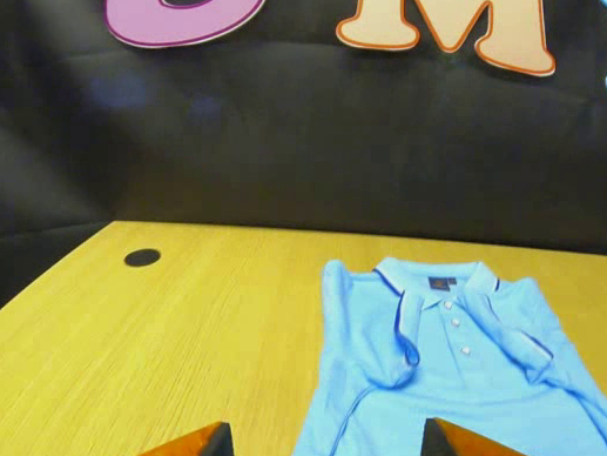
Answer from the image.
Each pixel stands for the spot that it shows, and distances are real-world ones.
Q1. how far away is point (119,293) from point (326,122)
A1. roughly 37.1 cm

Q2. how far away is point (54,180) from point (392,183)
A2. roughly 56.7 cm

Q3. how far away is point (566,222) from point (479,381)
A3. roughly 44.3 cm

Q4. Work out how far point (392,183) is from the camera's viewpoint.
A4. roughly 54.4 cm

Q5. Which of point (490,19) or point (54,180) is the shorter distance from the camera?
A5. point (490,19)

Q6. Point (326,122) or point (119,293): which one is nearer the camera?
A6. point (119,293)

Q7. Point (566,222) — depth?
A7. roughly 54.4 cm

